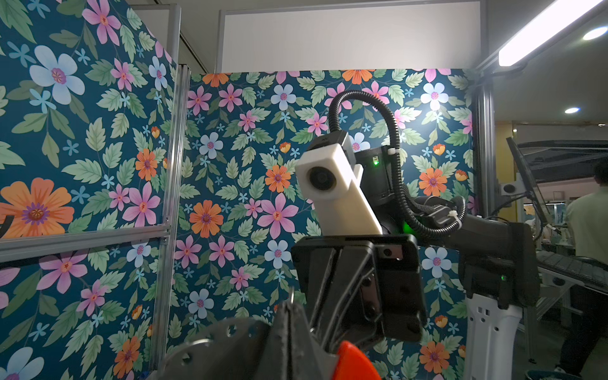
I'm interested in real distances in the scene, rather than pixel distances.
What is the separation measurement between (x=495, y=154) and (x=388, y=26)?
1.802ft

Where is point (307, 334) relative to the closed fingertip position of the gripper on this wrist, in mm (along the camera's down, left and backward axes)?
(-5, -6, 21)

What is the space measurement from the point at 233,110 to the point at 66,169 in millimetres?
475

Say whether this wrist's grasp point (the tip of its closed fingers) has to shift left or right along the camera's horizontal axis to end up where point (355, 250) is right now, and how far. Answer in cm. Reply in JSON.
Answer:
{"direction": "right", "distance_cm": 4.7}

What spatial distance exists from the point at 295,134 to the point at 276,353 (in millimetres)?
709

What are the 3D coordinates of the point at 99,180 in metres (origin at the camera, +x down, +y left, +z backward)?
(-0.027, 0.445, -0.492)

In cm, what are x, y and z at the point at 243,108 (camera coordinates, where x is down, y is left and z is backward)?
(-28.1, 17.3, -75.8)

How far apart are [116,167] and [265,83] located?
51.4cm

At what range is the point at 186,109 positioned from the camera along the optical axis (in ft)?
2.54

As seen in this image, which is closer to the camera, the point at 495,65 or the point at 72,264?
the point at 72,264

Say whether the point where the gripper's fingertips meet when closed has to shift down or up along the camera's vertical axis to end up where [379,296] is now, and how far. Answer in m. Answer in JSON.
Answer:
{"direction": "down", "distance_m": 0.019}

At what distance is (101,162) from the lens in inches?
19.42

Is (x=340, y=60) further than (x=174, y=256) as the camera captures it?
Yes

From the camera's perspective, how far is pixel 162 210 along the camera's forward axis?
0.71 meters

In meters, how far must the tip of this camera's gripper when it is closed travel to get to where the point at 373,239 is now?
0.11

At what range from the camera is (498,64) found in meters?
0.63

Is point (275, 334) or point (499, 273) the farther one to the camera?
point (499, 273)

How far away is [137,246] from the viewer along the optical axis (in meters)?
0.61

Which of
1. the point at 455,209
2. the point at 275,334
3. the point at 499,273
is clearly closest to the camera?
the point at 275,334

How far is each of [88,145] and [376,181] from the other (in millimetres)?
589

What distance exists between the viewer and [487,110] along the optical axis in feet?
2.19

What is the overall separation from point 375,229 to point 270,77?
2.395ft

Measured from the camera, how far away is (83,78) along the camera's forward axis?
1.460 feet

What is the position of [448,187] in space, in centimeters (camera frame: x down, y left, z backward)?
(-1.4, -50.8, -68.6)

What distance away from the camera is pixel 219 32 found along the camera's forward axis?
0.85m

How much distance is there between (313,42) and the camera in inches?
31.54

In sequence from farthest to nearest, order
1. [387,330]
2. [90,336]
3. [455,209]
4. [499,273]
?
[90,336] > [499,273] > [455,209] > [387,330]
